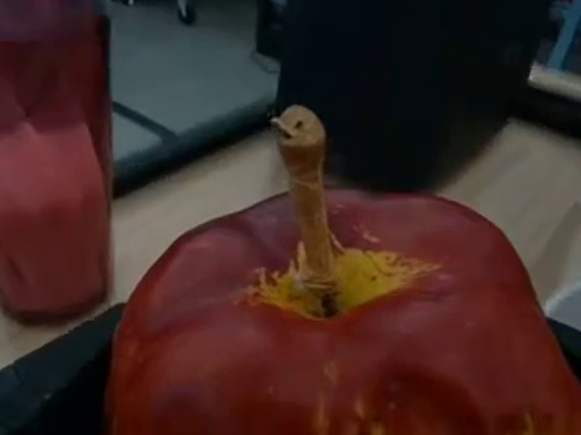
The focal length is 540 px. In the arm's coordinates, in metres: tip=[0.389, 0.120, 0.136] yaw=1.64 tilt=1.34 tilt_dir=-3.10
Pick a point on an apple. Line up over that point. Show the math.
Apple: at (339, 384)
Where the gripper would land: (333, 332)
Gap right in the image ~ -0.007 m
Gap up in the image ~ -0.040 m
Image right, in the arm's axes = (cos(yaw), sin(yaw)) = (cos(1.64), sin(1.64)) = (-0.069, 0.998)
Image up, in the arm's axes = (-sin(yaw), cos(yaw)) = (-0.998, -0.069)
Move = gap right * image right + gap up * image up = -0.007 * (-0.069, 0.998) + (-0.040) * (-0.998, -0.069) = (0.040, -0.004) m
Goal = tip + move = (0.389, 0.120) + (0.040, -0.004) = (0.429, 0.116) m
Distance to move = sqrt(0.040**2 + (-0.004)**2) = 0.040 m
Lined up before the move (within 0.02 m)? 0.040 >= 0.02, so no
